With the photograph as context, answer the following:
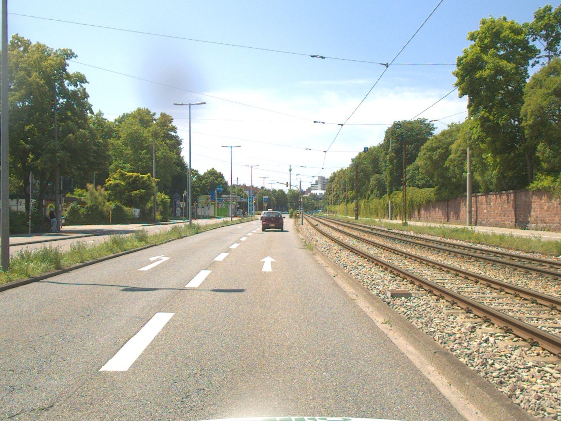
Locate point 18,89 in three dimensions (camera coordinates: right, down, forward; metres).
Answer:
(-20.10, -8.87, 43.27)

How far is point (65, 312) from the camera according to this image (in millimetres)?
7822

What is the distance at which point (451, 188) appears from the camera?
50.7 meters

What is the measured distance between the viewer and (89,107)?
4866 cm

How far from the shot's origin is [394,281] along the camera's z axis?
11.3m

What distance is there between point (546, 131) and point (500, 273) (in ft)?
68.7

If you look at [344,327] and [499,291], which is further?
[499,291]

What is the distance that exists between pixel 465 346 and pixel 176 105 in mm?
36391

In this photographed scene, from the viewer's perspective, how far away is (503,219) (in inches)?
1492

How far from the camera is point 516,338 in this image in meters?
6.25

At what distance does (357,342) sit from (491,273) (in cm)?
760

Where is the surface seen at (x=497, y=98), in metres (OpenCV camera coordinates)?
(13.43, -6.63, 35.11)

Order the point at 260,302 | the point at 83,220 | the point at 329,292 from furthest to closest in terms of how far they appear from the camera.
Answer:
the point at 83,220
the point at 329,292
the point at 260,302

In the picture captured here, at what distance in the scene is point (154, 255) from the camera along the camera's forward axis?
19.1 m

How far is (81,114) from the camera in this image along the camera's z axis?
46903 mm

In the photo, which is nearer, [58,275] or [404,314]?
[404,314]

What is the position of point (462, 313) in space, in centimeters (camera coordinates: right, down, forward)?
(248, 133, 774)

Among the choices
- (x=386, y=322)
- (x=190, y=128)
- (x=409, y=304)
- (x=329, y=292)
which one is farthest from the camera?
(x=190, y=128)

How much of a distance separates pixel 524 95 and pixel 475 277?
23.7 m

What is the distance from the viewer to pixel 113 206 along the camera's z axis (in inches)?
2783

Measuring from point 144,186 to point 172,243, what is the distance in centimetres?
4797

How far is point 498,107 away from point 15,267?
29753 millimetres

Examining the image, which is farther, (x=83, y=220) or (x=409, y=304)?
(x=83, y=220)
